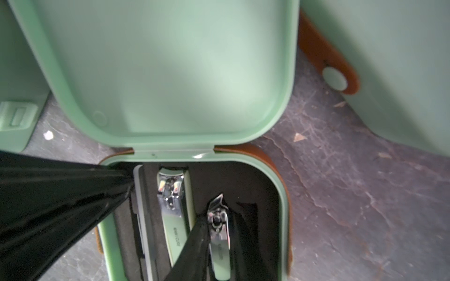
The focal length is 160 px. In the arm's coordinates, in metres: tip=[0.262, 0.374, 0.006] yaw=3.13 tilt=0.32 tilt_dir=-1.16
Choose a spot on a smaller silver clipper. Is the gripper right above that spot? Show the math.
Smaller silver clipper: at (219, 233)
Going straight down, the gripper lands at: (222, 226)
Gap right in the picture ≈ -0.001 m
Gap up in the picture ≈ 0.000 m
Picture right, in the arm's axes = (cos(yaw), sin(yaw)) = (cos(3.13), sin(3.13)) = (-1.000, 0.012)
Picture up, in the arm's axes = (-sin(yaw), cos(yaw)) = (-0.012, -1.000)
Move = gap right × picture right + gap up × picture up = -0.001 × (-1.000, 0.012) + 0.000 × (-0.012, -1.000) = (0.001, 0.000) m
New position = tip + move = (0.262, 0.374) + (0.001, 0.000) = (0.263, 0.374) m
Length of the move = √(0.001² + 0.000²) = 0.001 m
Lined up (within 0.02 m)? 0.001 < 0.02, so yes
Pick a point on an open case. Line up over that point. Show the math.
Open case: at (170, 73)
Going straight down, the gripper lands at: (222, 226)
Gap right in the picture ≈ -0.022 m
Gap up in the picture ≈ 0.080 m
Picture right, in the arm's axes = (cos(yaw), sin(yaw)) = (cos(3.13), sin(3.13)) = (-1.000, 0.012)
Picture up, in the arm's axes = (-sin(yaw), cos(yaw)) = (-0.012, -1.000)
Move = gap right × picture right + gap up × picture up = -0.022 × (-1.000, 0.012) + 0.080 × (-0.012, -1.000) = (0.021, -0.080) m
New position = tip + move = (0.262, 0.374) + (0.021, -0.080) = (0.283, 0.294) m
Length of the move = √(0.021² + (-0.080)²) = 0.083 m
Lined up before the move (within 0.02 m)? 0.083 ≥ 0.02, so no
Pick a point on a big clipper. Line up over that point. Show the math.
Big clipper: at (174, 214)
Going straight down, the gripper lands at: (222, 226)
Gap right in the picture ≈ -0.026 m
Gap up in the picture ≈ 0.011 m
Picture right, in the arm's axes = (cos(yaw), sin(yaw)) = (cos(3.13), sin(3.13)) = (-1.000, 0.012)
Picture up, in the arm's axes = (-sin(yaw), cos(yaw)) = (-0.012, -1.000)
Move = gap right × picture right + gap up × picture up = -0.026 × (-1.000, 0.012) + 0.011 × (-0.012, -1.000) = (0.026, -0.011) m
New position = tip + move = (0.262, 0.374) + (0.026, -0.011) = (0.288, 0.363) m
Length of the move = √(0.026² + (-0.011)²) = 0.028 m
Lined up before the move (within 0.02 m)? 0.028 ≥ 0.02, so no
